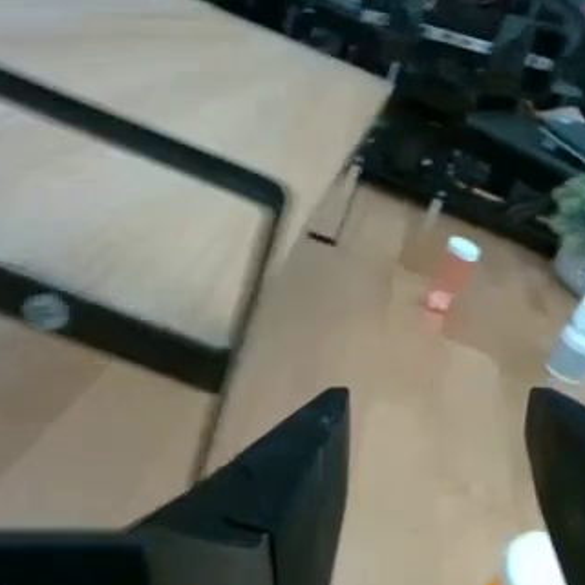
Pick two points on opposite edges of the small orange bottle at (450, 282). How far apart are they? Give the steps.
Real size: about 6.5 cm
Edge pixels: (439, 311), (467, 240)
Apparent size = sqrt((467 - 439)^2 + (311 - 240)^2) = 76 px
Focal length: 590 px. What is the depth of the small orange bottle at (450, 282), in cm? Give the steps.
Distance = focal length * real size / apparent size = 590 * 6.5 / 76 = 50.5 cm
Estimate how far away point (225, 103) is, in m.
0.245
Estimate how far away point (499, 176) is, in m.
1.012
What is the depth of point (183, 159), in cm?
10.0
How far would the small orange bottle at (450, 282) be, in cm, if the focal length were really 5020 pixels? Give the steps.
Distance = focal length * real size / apparent size = 5020 * 6.5 / 76 = 429.3 cm
